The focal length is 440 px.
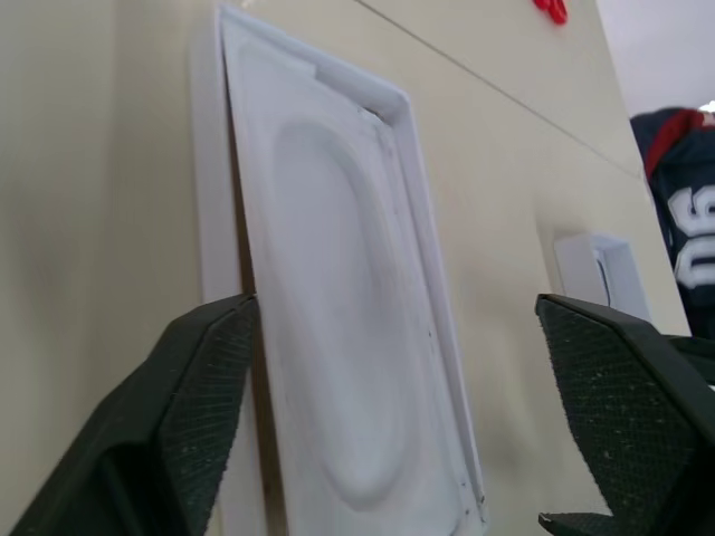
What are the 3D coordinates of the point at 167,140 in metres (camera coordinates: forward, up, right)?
(0.136, 0.040, -0.059)

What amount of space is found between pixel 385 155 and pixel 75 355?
0.446 feet

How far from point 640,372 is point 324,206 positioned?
4.36 inches

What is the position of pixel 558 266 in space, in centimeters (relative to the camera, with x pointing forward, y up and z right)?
(31.9, 0.2, 14.6)

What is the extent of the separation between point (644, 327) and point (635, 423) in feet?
0.054

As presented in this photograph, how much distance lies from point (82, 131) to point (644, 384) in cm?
14.3

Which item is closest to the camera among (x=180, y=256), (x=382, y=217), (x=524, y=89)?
(x=180, y=256)

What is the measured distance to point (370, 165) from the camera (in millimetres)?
178

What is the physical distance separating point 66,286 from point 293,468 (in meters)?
0.073

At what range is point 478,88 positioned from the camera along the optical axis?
300 mm

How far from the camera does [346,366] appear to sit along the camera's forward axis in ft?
0.460

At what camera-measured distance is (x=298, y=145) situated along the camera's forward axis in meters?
0.152

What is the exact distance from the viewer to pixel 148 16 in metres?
0.142

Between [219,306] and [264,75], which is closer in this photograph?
[219,306]

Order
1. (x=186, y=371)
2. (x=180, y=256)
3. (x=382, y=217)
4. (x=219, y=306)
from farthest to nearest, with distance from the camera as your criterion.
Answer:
(x=382, y=217) > (x=180, y=256) > (x=219, y=306) > (x=186, y=371)

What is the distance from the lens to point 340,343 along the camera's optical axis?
141 mm

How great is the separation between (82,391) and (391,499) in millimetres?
96

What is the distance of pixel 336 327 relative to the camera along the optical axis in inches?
5.59

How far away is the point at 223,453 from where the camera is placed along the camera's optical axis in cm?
7.8

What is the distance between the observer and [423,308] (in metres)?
0.182

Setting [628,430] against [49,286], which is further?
[49,286]

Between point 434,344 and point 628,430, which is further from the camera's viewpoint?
point 434,344

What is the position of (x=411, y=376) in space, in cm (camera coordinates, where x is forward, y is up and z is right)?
(16.6, -4.0, 2.0)
